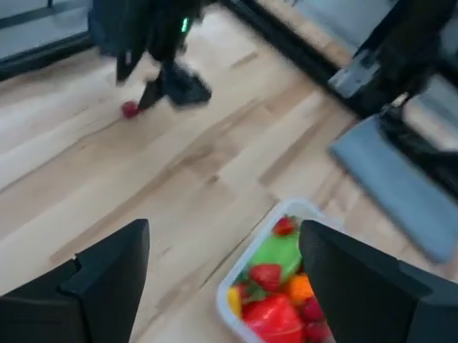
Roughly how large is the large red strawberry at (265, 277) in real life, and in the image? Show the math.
Actual span ~ 3.3 cm
Opposite edges: (249, 276), (280, 278)
Span in the image = sqrt((280 - 249)**2 + (278 - 276)**2) = 31 px
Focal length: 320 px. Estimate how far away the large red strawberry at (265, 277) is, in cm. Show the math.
Distance = focal length * actual span / span in the image = 320 * 3.3 / 31 = 34.1 cm
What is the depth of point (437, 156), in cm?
55.3
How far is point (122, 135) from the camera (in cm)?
41.6
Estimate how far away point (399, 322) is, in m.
0.062
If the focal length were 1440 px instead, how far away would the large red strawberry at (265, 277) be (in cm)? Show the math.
Distance = focal length * actual span / span in the image = 1440 * 3.3 / 31 = 153.3 cm
